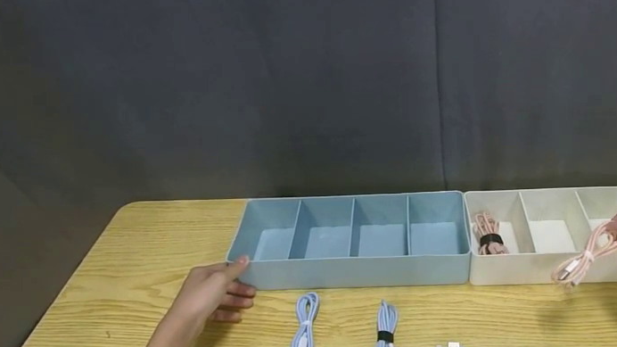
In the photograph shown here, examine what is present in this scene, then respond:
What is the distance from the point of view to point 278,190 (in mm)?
692

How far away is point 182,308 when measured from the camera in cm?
46.4

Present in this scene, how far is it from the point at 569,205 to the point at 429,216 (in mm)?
187

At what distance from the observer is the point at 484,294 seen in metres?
0.50

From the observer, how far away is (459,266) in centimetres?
50.4

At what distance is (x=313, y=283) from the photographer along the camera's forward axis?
555 millimetres

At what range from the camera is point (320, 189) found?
67.5 cm

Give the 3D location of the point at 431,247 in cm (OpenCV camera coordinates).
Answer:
(15.7, 10.5, 55.7)

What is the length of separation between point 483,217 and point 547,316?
153 mm

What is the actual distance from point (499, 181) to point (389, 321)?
0.936 feet

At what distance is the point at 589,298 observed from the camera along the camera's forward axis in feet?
1.51

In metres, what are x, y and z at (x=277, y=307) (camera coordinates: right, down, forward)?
(-0.037, 0.180, 0.553)

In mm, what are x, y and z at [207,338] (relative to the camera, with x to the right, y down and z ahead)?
(-114, 210, 536)

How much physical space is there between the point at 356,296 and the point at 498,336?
0.17m

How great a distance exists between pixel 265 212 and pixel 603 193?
0.45 meters

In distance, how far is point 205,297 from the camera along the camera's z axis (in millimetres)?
476

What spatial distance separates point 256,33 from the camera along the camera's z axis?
1.755ft
